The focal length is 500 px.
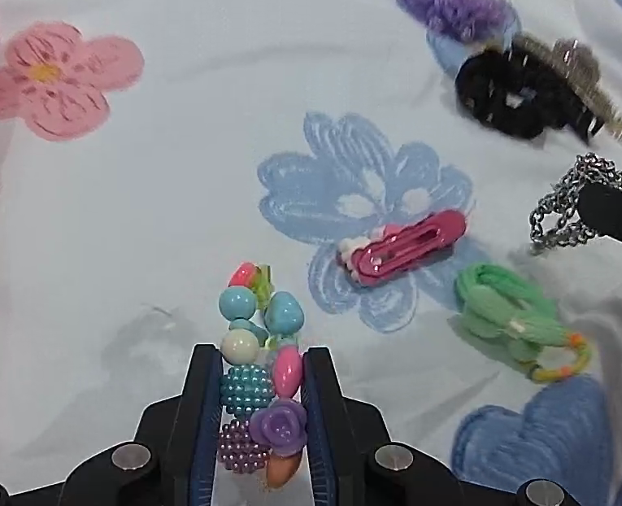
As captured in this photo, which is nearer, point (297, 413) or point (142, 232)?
point (297, 413)

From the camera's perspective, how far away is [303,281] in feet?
0.601

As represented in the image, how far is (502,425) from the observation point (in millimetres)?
166

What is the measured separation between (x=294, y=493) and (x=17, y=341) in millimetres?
98

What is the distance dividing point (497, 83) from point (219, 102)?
16.7 centimetres

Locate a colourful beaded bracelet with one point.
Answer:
(260, 351)

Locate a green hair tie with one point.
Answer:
(507, 322)

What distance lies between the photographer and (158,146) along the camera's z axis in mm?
193

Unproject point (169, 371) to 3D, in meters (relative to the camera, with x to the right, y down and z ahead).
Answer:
(-0.043, 0.037, 0.149)

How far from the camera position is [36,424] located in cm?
12.5

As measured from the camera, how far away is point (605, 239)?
10.36 inches

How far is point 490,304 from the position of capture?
7.44 inches

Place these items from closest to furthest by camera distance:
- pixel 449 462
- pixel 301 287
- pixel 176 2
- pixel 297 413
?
1. pixel 297 413
2. pixel 449 462
3. pixel 301 287
4. pixel 176 2

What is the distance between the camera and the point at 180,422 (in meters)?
0.088

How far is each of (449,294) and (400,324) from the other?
3.0 cm

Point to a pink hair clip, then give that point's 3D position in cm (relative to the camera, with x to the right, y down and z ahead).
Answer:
(406, 249), at (3.8, -0.1, 20.1)

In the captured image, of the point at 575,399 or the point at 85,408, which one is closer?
the point at 85,408

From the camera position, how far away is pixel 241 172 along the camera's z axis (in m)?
0.200

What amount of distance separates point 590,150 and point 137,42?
0.295 metres

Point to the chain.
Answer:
(567, 205)

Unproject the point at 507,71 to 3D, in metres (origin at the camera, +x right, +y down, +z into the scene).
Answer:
(0.122, -0.108, 0.274)
